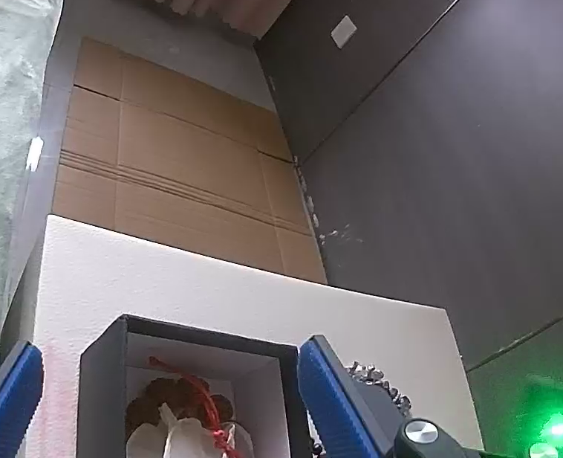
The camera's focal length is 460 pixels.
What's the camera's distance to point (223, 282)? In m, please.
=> 0.32 metres
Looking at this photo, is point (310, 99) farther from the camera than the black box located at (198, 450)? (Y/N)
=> Y
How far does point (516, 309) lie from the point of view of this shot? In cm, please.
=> 77 centimetres
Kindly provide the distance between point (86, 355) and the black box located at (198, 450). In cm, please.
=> 8 centimetres
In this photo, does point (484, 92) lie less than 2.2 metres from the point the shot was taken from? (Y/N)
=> Y
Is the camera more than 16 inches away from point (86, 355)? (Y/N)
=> N
